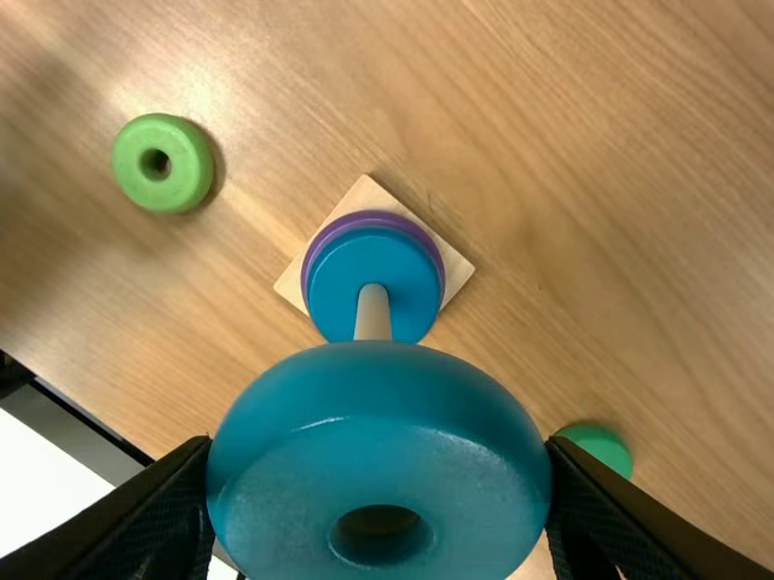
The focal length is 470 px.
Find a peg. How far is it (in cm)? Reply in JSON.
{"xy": [373, 314], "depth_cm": 18.3}
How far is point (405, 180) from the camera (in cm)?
27.1
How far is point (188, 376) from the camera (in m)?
0.30
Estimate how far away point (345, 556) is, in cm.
8.3
